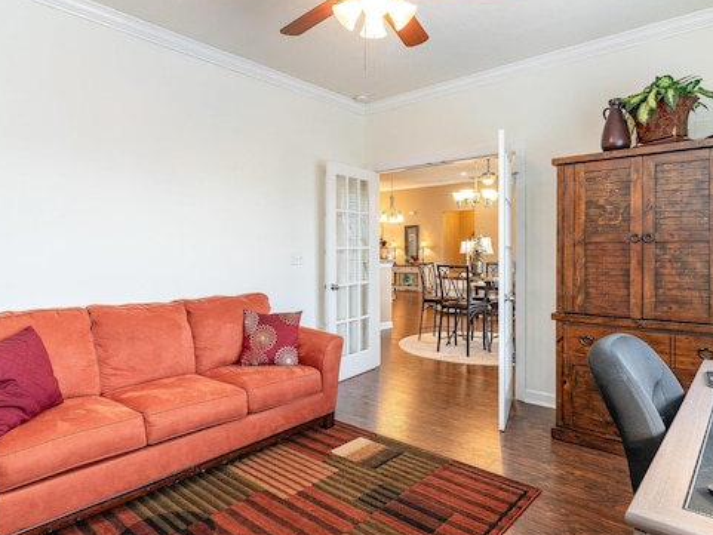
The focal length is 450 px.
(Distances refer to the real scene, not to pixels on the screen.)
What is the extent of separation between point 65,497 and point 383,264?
5618 millimetres

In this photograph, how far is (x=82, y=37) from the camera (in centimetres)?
298

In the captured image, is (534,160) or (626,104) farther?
(534,160)

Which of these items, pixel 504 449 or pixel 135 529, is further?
pixel 504 449

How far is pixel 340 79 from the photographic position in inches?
166

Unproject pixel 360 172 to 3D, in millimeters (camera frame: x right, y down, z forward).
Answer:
(49, -1019, 4808)

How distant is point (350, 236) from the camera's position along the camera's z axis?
4793mm

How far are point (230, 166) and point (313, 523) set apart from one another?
2.80 meters

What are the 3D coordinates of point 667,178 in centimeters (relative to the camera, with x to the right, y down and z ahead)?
(193, -55, 276)

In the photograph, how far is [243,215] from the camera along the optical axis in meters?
3.98

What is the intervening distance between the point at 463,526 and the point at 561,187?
225 cm

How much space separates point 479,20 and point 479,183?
24.6ft

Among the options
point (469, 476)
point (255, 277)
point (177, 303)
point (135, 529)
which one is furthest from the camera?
point (255, 277)

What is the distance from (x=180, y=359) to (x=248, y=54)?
2484 millimetres

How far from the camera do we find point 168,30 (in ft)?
10.9

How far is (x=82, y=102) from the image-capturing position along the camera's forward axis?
3000 mm

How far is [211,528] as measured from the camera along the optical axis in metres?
2.20

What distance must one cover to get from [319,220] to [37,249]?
246 cm

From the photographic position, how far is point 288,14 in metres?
3.04

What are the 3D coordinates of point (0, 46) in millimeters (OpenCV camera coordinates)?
(-2112, -1314, 2672)

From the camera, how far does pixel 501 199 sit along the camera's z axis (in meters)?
3.21

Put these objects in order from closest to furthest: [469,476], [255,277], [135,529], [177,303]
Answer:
[135,529]
[469,476]
[177,303]
[255,277]

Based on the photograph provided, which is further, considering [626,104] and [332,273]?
[332,273]
